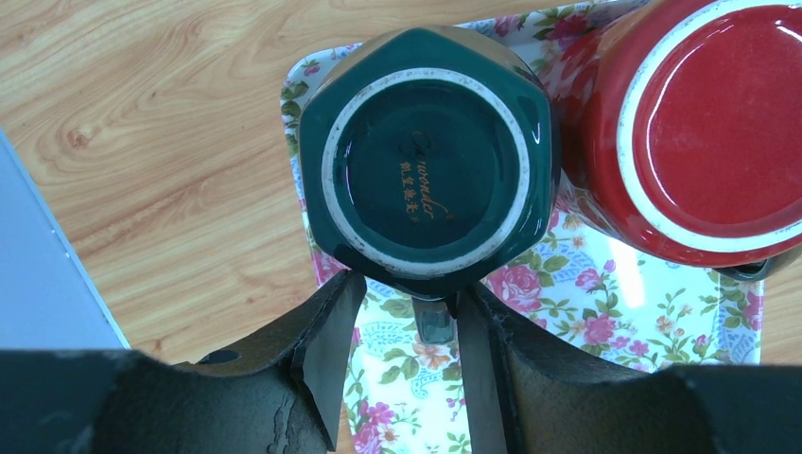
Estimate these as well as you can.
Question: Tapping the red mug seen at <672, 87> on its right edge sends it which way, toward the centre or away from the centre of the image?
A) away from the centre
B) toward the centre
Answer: B

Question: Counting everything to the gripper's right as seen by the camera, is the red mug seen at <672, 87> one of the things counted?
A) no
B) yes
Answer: B

